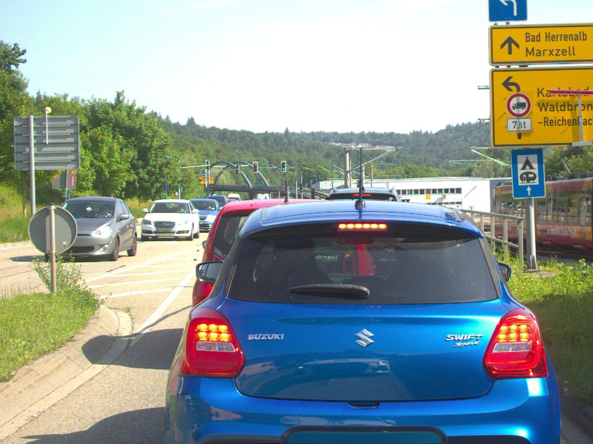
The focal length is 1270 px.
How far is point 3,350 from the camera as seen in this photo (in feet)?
34.9

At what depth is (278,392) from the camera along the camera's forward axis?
525 cm

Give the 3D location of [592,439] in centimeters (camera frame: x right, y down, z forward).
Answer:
(188, 138, 805)

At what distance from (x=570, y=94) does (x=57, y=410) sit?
39.4 ft

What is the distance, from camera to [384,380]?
520 centimetres

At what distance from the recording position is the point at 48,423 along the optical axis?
8510mm

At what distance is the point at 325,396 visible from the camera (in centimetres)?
522

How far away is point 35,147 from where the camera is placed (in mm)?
60362

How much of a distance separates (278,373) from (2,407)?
12.9 feet

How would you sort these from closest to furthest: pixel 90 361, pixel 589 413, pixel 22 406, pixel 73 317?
pixel 589 413
pixel 22 406
pixel 90 361
pixel 73 317

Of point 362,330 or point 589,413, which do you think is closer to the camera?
point 362,330

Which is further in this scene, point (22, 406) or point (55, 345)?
point (55, 345)

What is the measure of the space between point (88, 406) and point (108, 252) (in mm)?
19977

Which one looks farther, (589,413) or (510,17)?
(510,17)

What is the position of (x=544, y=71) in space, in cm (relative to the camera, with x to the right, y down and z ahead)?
(374, -226, 1910)

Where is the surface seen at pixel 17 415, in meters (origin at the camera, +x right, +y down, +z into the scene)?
(-1.89, 1.31, 8.65)

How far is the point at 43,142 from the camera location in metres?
60.1

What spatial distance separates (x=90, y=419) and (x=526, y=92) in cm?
1196

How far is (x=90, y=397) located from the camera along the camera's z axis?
962 centimetres

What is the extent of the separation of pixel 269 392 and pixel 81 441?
9.91 ft

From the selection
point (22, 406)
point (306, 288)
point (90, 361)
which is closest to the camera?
point (306, 288)

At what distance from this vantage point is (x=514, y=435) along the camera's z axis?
17.0ft

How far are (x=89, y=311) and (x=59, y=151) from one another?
156 ft
